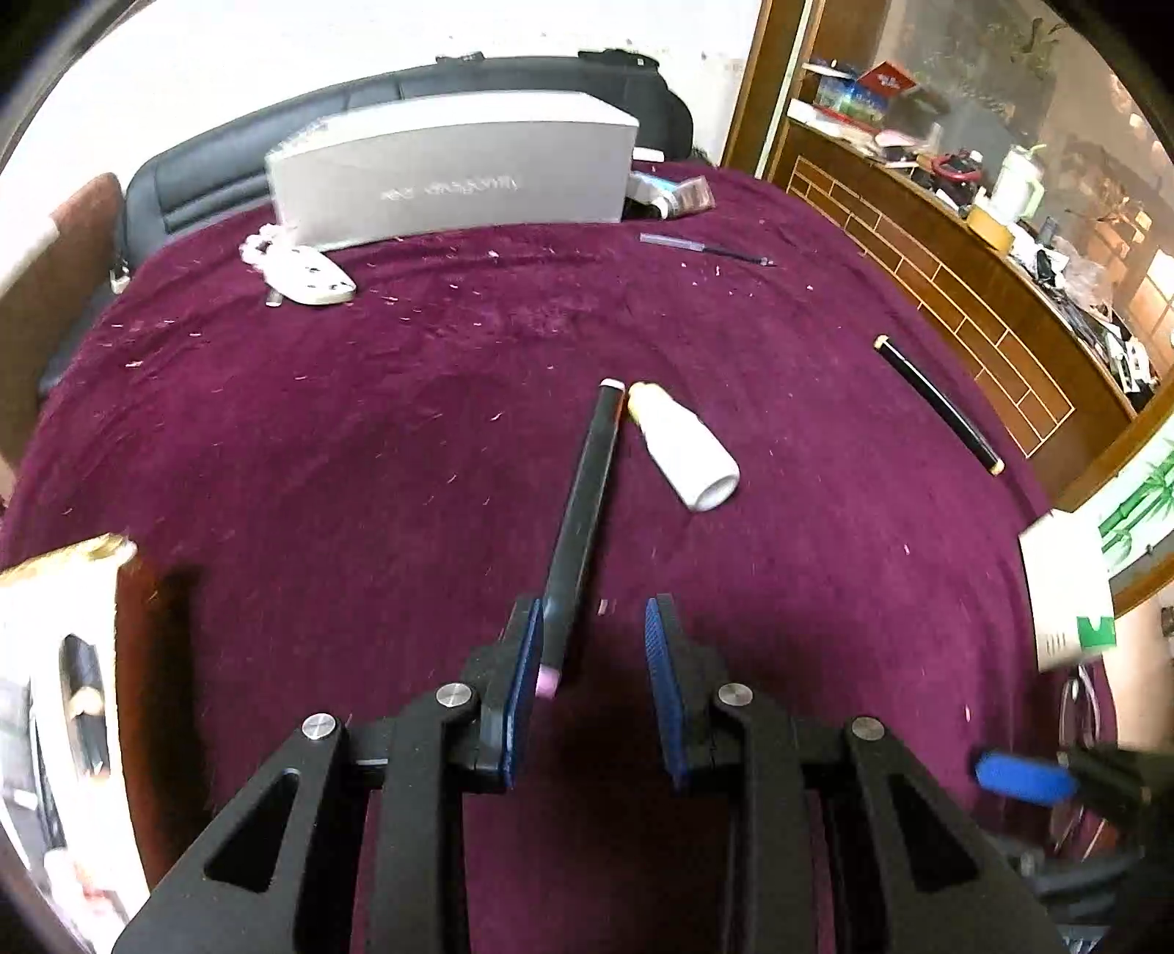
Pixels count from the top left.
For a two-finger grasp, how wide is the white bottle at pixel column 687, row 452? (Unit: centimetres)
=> The span of the white bottle at pixel column 687, row 452 from edge to edge is 2.9 cm.
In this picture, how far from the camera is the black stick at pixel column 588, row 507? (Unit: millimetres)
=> Relative to the camera, the black stick at pixel column 588, row 507 sits at a depth of 180 mm.
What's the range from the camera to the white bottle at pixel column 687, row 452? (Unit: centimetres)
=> From the viewpoint of this photo, the white bottle at pixel column 687, row 452 is 18.5 cm away.
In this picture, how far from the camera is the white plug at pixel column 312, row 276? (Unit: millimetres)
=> The z-distance from the camera to the white plug at pixel column 312, row 276 is 241 mm.
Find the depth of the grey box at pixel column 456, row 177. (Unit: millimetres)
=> The grey box at pixel column 456, row 177 sits 267 mm from the camera.
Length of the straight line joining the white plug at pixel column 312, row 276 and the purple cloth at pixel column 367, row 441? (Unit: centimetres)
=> The distance of the white plug at pixel column 312, row 276 from the purple cloth at pixel column 367, row 441 is about 15.7 cm.
